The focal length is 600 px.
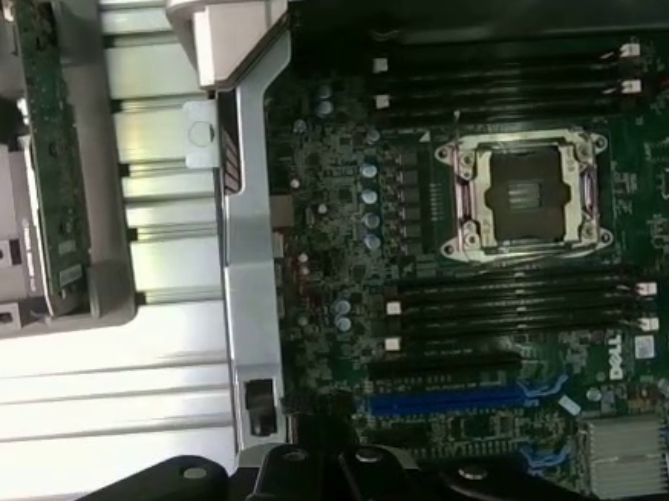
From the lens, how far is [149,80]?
35.8 centimetres

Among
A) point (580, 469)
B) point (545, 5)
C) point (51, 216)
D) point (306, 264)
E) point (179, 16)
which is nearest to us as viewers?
point (179, 16)

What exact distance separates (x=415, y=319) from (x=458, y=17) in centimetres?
16.9

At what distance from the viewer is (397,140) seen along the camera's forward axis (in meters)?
0.355

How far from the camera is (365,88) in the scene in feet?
1.144

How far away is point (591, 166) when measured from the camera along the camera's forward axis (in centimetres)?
36.4

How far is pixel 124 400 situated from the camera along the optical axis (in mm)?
365

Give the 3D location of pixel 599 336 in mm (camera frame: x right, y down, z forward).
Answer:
(157, 51, 374)

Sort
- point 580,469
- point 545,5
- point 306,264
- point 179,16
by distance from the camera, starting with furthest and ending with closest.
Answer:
1. point 580,469
2. point 306,264
3. point 545,5
4. point 179,16

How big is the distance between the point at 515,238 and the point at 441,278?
0.162ft

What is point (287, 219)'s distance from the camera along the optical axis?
32.3 cm

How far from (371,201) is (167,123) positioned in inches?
5.24

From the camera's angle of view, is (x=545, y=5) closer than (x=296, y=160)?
Yes

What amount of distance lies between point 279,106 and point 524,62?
146mm

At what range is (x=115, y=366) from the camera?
14.30 inches

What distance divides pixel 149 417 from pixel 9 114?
0.202 metres

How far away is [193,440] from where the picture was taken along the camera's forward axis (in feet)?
1.212

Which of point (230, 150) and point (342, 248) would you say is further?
point (342, 248)

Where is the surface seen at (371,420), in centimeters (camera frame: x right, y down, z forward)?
(2.1, 10.0, 36.2)

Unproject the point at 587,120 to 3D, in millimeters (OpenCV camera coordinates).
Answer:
(148, -77, 364)

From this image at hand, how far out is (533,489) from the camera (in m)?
0.102

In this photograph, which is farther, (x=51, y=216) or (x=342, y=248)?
(x=342, y=248)

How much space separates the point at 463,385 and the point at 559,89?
0.599 ft
